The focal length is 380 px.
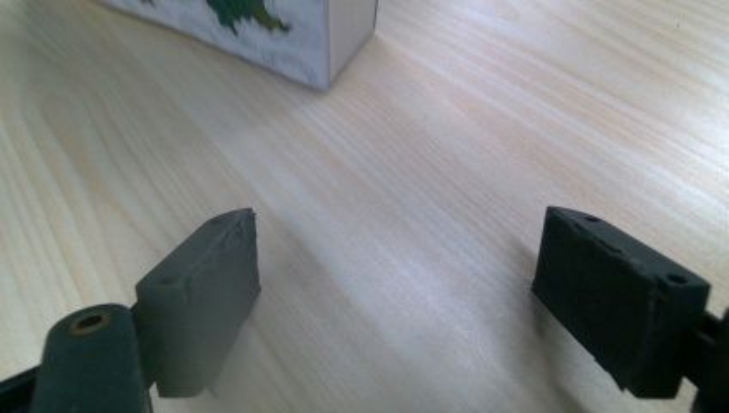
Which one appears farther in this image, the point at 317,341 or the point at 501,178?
the point at 501,178

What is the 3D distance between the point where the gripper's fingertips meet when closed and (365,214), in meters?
0.010

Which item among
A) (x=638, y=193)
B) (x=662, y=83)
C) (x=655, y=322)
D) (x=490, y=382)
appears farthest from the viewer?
(x=662, y=83)

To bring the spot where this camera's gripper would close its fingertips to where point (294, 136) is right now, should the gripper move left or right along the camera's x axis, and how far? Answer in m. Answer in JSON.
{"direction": "left", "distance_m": 0.033}

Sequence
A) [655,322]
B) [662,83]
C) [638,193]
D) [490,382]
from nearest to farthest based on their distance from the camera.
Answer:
[655,322]
[490,382]
[638,193]
[662,83]

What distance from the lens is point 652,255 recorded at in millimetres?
64

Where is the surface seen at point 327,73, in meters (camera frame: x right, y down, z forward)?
(-0.013, -0.048, 0.134)

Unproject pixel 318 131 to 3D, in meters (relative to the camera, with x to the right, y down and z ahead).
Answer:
(-0.016, -0.026, 0.131)

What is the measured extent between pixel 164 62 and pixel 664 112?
0.623 feet

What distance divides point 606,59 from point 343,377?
5.95 inches

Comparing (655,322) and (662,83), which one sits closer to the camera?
(655,322)

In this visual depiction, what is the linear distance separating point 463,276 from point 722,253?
0.246 feet

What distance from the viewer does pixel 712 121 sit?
0.425 ft

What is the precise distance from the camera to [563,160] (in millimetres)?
123

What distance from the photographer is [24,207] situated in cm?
11.8

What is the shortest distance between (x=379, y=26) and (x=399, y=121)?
53 millimetres

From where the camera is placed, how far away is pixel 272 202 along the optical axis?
0.384 ft

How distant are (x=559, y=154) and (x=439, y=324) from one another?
71 mm

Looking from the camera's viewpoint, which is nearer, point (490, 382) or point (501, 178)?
point (490, 382)

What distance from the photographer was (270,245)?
11.0 cm

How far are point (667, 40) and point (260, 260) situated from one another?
17.9 cm

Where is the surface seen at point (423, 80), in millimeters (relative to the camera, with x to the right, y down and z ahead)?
(23, -48, 142)

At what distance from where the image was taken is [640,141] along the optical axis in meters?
0.126

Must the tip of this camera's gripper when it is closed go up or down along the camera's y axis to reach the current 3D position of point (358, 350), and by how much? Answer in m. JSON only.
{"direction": "down", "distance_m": 0.030}

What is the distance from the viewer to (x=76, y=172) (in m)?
0.124

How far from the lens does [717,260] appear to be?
10.5cm

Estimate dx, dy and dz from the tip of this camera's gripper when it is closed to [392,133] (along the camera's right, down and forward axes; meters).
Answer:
(0.001, -0.032, 0.017)
